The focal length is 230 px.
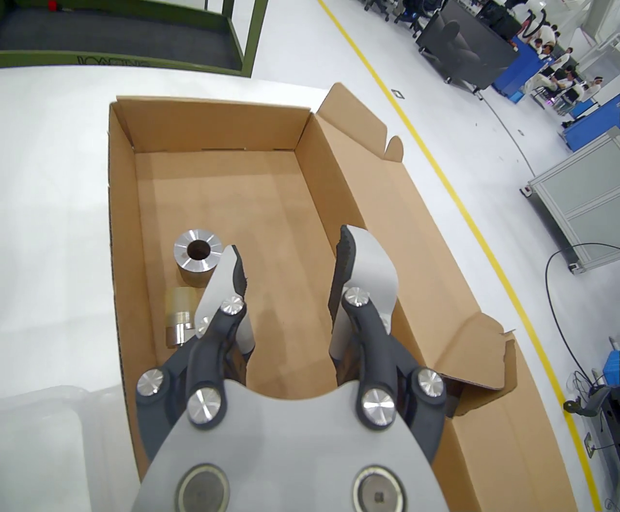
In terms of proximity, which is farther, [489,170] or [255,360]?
[489,170]

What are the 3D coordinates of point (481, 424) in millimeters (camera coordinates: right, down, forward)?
(186, 186, 223)

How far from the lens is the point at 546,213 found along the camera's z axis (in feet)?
6.87

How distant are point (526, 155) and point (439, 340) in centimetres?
394.0

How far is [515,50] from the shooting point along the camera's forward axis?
2.53 metres

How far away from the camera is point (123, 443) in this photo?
0.16 m

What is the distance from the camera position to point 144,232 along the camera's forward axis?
229 mm

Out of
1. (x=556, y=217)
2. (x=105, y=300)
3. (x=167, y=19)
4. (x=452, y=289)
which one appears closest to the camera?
(x=105, y=300)

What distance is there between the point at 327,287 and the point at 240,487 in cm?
22.6

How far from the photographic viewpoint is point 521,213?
1.95 metres

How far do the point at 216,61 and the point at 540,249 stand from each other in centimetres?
258.5

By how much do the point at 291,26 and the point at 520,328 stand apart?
2.74 meters

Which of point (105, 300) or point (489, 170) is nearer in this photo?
point (105, 300)

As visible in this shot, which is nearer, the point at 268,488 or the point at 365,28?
the point at 268,488

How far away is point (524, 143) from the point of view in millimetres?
2973

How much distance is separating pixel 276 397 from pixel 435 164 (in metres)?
1.94

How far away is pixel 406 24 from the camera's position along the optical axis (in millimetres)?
3346

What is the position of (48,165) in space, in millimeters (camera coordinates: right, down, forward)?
(-271, -86, 228)

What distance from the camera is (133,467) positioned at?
158 millimetres

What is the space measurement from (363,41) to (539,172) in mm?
2681

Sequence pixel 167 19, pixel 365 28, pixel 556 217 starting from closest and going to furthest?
pixel 167 19 → pixel 556 217 → pixel 365 28

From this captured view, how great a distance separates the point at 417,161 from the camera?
63.02 inches

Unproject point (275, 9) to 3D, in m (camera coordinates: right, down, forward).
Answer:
(-0.243, -2.061, 1.905)
